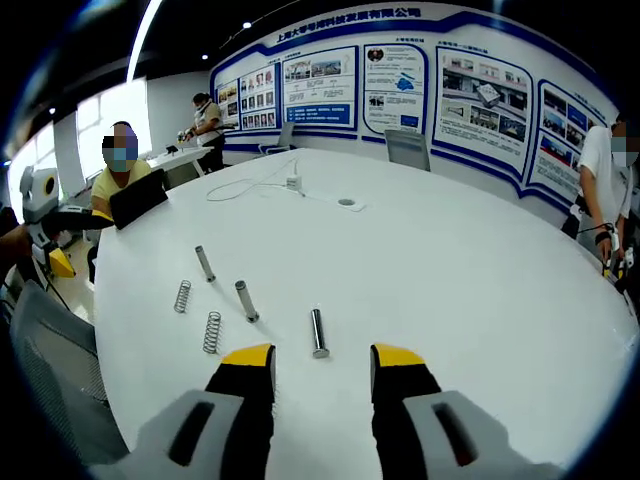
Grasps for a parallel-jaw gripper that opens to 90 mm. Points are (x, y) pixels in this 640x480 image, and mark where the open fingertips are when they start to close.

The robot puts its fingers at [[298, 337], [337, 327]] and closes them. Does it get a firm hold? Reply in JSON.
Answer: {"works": true}

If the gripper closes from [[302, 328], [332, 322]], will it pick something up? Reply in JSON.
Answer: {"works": true}

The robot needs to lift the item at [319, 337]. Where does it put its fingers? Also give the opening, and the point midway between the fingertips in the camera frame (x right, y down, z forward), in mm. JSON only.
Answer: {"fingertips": [[303, 335], [333, 331]], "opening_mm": 32, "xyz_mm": [-6, 93, 216]}

